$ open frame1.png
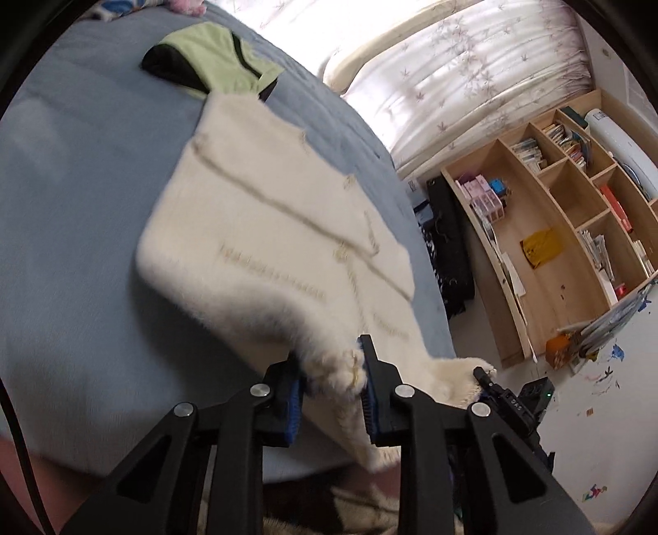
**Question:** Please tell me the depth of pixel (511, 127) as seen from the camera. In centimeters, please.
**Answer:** That's 117 centimetres.

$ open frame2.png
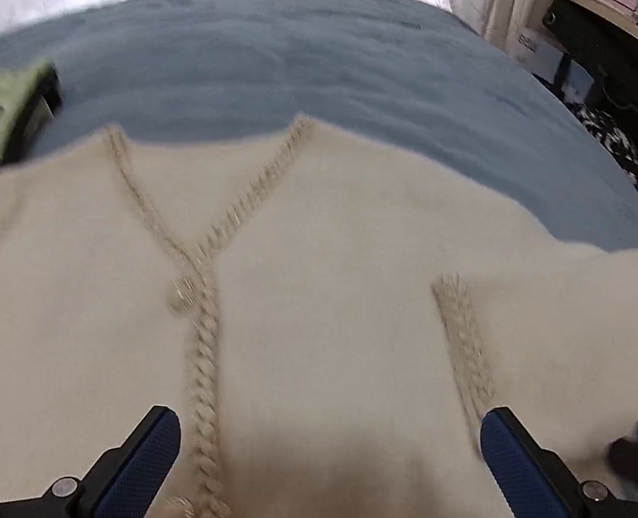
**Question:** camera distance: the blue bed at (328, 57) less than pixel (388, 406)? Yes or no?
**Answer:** no

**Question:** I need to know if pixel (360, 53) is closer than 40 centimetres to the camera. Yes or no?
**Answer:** no

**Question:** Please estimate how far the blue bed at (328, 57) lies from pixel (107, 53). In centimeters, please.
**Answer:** Best guess: 38 centimetres.

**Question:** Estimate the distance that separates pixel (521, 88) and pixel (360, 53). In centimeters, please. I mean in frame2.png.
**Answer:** Best guess: 31 centimetres.

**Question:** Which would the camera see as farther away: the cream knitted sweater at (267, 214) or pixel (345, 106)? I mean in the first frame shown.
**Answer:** Pixel (345, 106) is the farther one.

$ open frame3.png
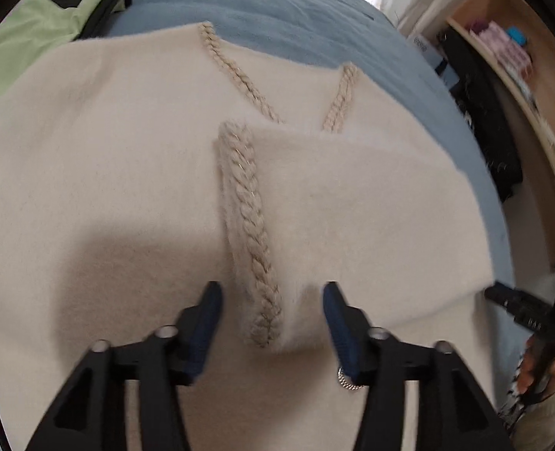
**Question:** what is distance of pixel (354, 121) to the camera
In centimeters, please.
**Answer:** Somewhere near 23 centimetres.

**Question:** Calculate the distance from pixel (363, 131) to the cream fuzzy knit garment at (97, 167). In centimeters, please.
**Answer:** Just about 25 centimetres.

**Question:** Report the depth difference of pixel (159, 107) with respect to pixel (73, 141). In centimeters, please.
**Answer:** By about 4 centimetres.

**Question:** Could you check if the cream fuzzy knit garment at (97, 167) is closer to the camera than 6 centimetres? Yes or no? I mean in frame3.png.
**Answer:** no

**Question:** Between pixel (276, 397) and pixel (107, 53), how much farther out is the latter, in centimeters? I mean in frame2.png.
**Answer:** Around 30 centimetres, I think.

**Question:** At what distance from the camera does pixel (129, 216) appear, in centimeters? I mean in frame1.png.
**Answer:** Estimated at 18 centimetres.

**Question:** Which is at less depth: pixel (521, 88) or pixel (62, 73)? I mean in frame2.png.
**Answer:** The closer one is pixel (62, 73).

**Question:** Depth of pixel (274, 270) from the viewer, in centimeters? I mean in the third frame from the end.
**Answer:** It's 28 centimetres away.

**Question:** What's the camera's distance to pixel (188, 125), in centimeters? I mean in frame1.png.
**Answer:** It's roughly 28 centimetres from the lens.

